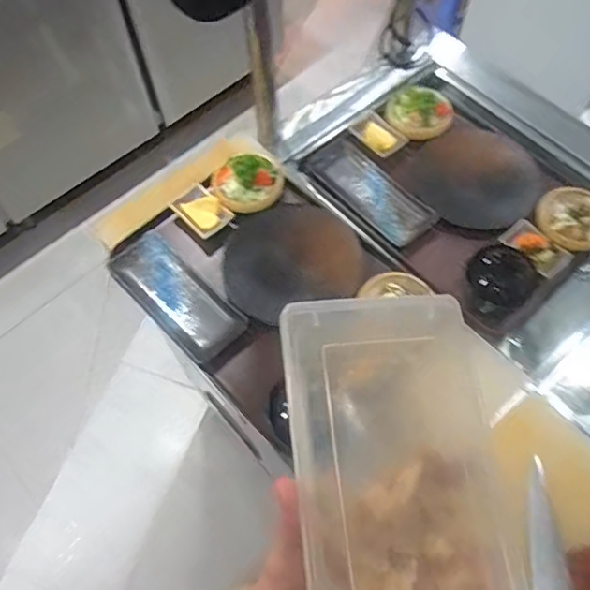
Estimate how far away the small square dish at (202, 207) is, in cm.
81.6
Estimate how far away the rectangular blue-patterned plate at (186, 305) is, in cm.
76.2
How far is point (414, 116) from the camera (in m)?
0.904
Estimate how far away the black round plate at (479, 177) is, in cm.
86.4
